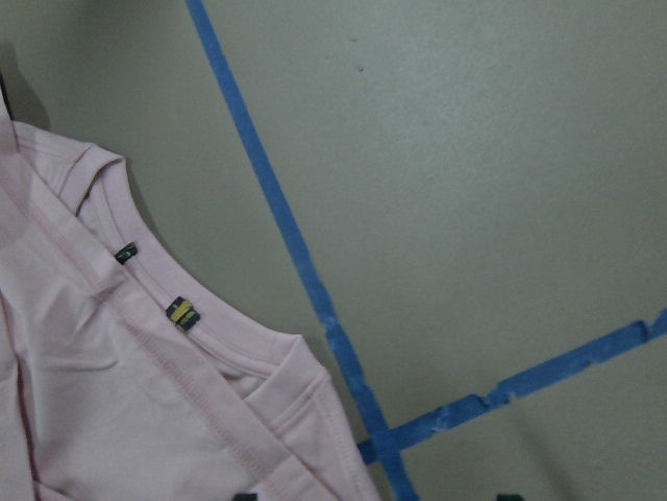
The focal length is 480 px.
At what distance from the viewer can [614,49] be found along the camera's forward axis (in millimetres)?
252

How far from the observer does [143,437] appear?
237 mm

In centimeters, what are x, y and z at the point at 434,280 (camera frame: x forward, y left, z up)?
(23.5, -4.8, -1.5)

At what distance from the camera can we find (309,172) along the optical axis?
10.33 inches

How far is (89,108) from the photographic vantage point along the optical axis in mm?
300

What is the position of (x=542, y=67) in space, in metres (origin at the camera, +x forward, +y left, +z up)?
(0.256, -0.110, 0.096)

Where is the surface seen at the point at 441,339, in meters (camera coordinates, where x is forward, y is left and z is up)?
(0.226, -0.050, -0.043)

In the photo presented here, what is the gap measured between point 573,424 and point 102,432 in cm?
22.2

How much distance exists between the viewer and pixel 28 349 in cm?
26.1

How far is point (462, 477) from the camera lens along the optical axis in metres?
0.208

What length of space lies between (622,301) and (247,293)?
178 mm

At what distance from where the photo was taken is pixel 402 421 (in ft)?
0.718

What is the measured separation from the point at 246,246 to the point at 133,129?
0.107m

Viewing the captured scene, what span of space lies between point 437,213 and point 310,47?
5.00 inches

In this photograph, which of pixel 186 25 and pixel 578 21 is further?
pixel 186 25

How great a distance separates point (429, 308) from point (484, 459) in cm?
6.9

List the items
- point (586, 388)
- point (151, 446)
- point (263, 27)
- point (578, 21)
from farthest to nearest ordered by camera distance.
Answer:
point (263, 27), point (578, 21), point (151, 446), point (586, 388)

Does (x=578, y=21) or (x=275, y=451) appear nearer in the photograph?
(x=275, y=451)

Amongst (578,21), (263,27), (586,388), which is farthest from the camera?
(263,27)

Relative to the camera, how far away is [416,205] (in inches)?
9.72

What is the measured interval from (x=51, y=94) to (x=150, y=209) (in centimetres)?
11.4

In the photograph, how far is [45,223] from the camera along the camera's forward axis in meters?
0.282

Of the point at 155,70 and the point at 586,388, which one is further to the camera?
the point at 155,70
